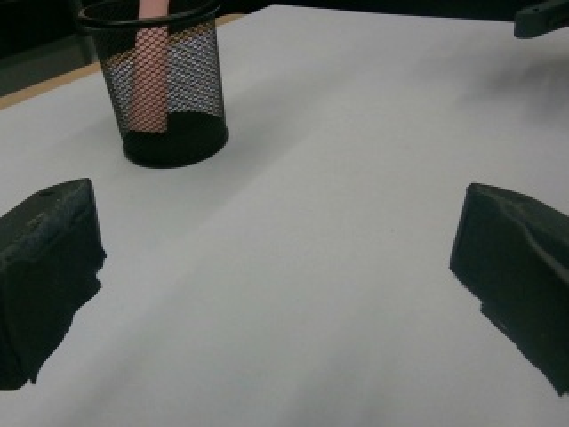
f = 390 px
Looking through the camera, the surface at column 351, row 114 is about 33.2 cm away.
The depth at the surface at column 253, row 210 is 23.5 cm.
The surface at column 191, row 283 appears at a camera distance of 19.1 cm.
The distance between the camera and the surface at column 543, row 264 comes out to 7.0 cm.
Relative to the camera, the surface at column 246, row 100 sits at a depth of 35.9 cm.
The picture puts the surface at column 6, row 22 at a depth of 140.6 cm.
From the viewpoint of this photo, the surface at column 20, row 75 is 148.8 cm away.
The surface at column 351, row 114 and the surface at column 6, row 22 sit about 170.4 cm from each other.
